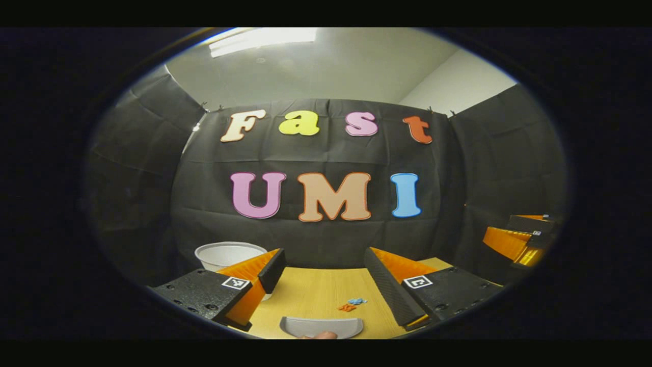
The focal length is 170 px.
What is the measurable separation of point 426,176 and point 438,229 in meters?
0.29

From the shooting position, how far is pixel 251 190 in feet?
2.05

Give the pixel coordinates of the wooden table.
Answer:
(310, 293)

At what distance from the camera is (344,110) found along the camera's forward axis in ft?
2.19

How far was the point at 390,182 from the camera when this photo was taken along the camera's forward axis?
0.63 m

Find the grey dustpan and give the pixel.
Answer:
(321, 326)

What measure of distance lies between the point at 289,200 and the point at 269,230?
163 mm

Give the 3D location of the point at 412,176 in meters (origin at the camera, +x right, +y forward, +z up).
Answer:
(0.377, 0.631, 0.048)

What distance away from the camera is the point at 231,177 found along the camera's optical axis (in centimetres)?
62.9

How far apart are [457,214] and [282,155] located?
890mm

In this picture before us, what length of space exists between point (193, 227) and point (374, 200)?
0.88 m

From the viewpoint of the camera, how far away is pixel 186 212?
0.60m

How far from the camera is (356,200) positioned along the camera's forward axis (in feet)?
2.04

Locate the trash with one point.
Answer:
[350, 307]

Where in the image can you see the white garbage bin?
[228, 254]

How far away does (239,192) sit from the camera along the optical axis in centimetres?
62.4

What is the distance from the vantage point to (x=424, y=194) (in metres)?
0.62

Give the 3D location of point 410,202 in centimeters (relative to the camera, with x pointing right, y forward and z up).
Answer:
(36.4, 62.2, -7.6)
